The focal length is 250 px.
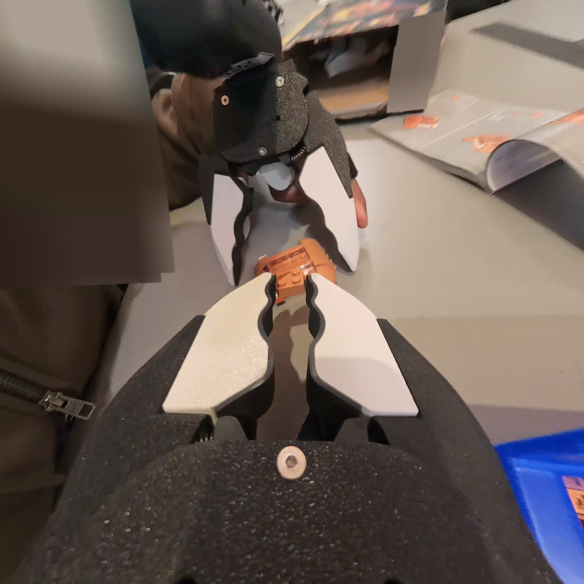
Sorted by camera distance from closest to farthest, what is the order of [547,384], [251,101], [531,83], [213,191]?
[547,384] < [251,101] < [213,191] < [531,83]

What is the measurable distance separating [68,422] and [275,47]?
0.301 m

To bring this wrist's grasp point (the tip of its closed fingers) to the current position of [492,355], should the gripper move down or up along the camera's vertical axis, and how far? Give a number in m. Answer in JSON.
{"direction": "down", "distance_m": 0.047}

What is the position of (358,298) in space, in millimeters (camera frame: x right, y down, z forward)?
(53, 5, 193)

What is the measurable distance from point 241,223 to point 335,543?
0.669 ft

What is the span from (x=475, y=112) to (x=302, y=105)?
26.4 centimetres

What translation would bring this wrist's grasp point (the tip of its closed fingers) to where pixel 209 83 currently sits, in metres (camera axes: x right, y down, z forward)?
(-0.071, -0.173, 0.069)

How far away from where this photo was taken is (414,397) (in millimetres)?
67

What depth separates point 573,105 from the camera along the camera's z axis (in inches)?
10.44

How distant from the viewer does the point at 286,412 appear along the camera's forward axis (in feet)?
0.520

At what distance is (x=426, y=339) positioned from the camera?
164 mm

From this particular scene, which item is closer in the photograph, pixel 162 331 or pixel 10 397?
pixel 10 397

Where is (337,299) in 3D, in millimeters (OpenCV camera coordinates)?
(20, 3, 106)

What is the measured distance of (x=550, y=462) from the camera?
3.20 inches

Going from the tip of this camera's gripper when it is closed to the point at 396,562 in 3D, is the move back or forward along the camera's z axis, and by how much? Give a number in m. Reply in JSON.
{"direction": "back", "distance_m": 0.106}

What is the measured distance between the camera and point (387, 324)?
3.66 inches

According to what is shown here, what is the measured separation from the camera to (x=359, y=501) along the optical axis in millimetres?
45

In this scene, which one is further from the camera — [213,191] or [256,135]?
[213,191]

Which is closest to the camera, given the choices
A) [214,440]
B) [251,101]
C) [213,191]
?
[214,440]

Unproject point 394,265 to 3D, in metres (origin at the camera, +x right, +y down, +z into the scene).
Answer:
(0.085, -0.022, 0.204)

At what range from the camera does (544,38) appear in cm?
36.9

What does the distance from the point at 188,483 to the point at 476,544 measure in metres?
0.051

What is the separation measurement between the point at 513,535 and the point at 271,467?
4.5cm

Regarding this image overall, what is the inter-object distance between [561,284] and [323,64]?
0.584 meters

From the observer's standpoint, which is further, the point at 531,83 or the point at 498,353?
the point at 531,83

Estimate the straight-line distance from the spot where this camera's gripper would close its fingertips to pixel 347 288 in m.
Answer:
0.074

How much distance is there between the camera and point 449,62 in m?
0.400
